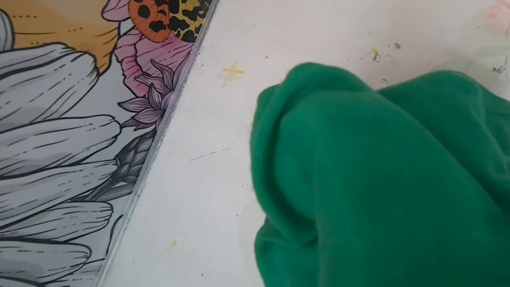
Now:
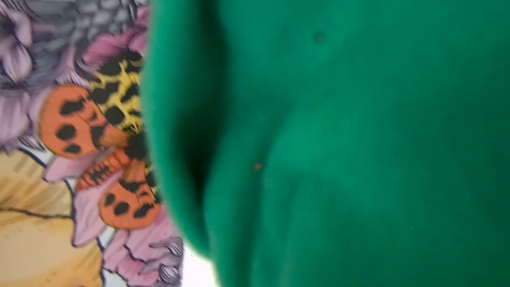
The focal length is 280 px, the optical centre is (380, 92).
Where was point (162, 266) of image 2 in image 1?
[153, 86]
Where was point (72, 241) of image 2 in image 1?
[102, 11]
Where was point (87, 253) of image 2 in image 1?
[108, 30]
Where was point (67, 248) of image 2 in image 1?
[97, 14]
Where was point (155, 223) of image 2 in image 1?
[161, 44]
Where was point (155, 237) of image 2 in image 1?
[157, 57]
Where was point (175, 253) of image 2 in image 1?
[165, 82]
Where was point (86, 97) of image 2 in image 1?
out of view
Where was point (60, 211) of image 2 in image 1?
out of view
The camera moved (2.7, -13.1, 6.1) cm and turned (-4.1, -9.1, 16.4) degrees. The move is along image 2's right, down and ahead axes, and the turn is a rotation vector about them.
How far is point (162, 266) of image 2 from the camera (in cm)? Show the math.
Same point in image 1: (153, 86)
Lens distortion: small, but non-square pixels can throw off triangulation
Depth ≈ 28.3 cm
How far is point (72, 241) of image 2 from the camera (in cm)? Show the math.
Same point in image 1: (102, 11)
Lens distortion: small, but non-square pixels can throw off triangulation
Depth ≈ 22.2 cm
